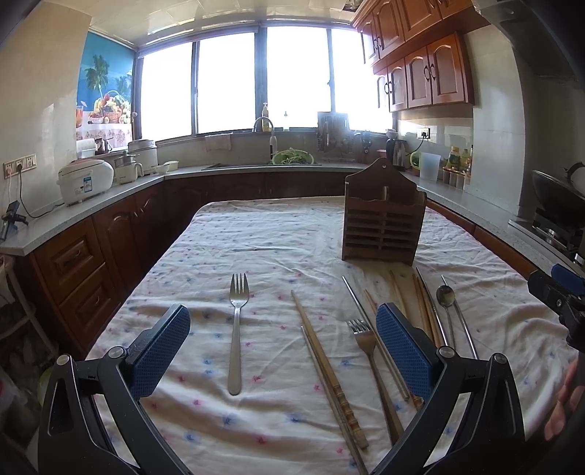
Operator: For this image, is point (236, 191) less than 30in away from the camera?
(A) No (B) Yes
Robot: A
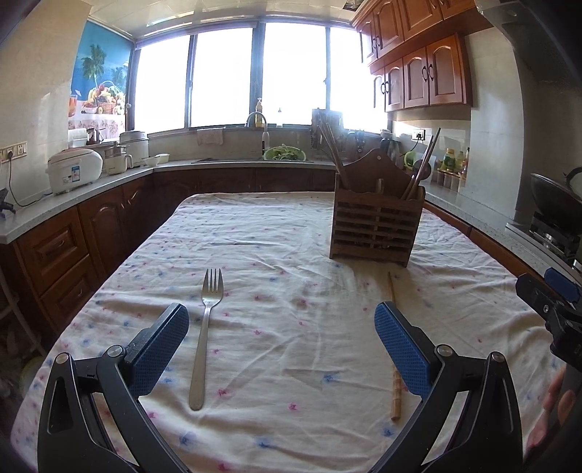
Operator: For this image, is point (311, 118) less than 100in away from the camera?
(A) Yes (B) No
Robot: A
